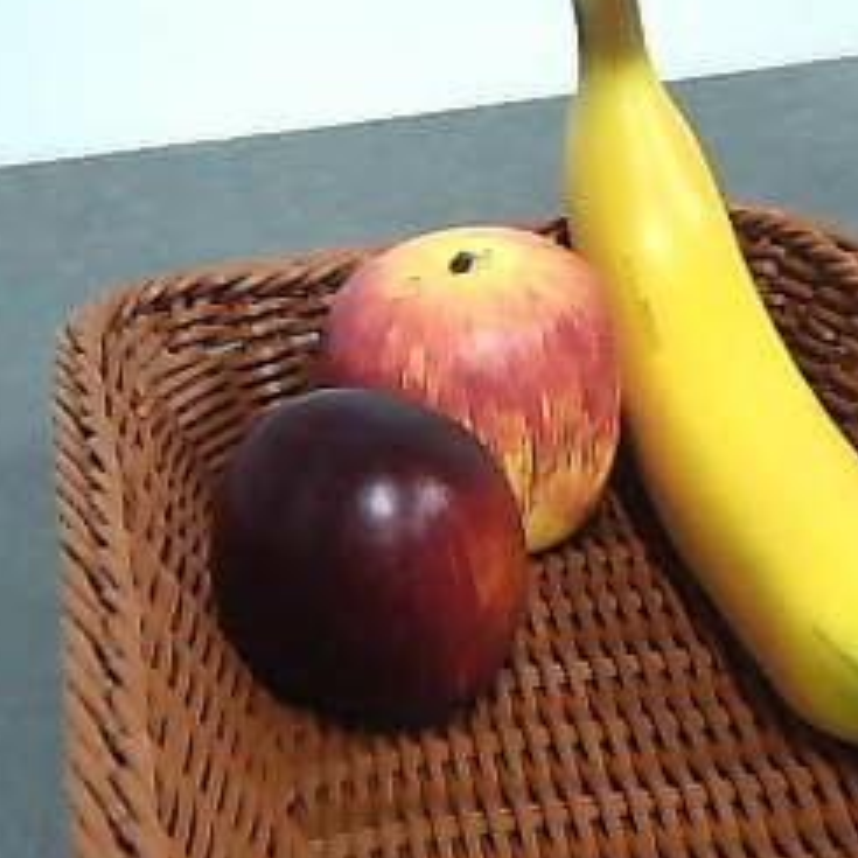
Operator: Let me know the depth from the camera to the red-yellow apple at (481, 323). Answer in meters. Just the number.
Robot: 0.338
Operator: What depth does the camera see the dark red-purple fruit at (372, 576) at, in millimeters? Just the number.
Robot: 297
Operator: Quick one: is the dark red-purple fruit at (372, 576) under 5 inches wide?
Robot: yes
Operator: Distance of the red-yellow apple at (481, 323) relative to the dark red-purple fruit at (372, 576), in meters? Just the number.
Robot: 0.072
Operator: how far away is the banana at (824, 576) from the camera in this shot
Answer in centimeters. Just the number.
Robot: 29.7
